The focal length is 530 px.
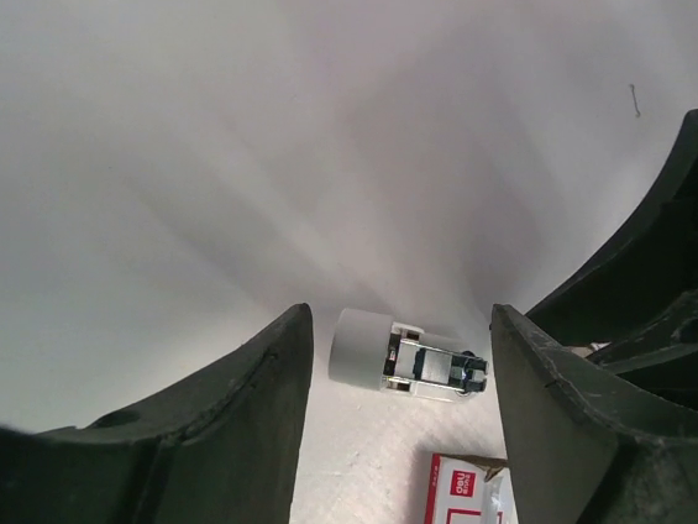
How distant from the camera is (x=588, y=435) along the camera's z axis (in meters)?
0.07

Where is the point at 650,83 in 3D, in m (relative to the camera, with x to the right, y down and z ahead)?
(0.188, -0.112, 0.311)

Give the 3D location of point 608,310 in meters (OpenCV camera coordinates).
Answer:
(0.109, 0.021, 0.213)

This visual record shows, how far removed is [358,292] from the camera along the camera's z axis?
0.737 ft

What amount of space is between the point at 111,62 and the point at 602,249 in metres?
0.20

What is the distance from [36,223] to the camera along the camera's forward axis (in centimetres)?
18.5

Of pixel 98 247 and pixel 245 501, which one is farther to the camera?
pixel 98 247

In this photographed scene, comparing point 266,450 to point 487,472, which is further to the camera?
point 487,472

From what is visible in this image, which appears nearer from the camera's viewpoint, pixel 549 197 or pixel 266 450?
pixel 266 450

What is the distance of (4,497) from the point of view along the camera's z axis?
0.04 m

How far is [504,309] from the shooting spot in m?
0.14

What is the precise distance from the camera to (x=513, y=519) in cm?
22.2

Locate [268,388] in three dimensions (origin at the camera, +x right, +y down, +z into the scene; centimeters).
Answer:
(-1.4, 2.3, 10.0)

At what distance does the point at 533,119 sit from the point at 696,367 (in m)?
0.16

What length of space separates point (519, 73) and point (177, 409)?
252mm

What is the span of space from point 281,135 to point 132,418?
0.16m

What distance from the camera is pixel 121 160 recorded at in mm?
197

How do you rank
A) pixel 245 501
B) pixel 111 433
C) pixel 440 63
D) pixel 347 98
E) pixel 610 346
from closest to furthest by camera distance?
pixel 111 433 < pixel 245 501 < pixel 610 346 < pixel 347 98 < pixel 440 63

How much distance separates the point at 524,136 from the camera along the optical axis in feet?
0.88

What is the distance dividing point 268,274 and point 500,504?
137 millimetres

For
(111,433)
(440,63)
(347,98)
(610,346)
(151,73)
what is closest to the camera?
(111,433)

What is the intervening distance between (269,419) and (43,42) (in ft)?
0.54

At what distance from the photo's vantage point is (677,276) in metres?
0.20
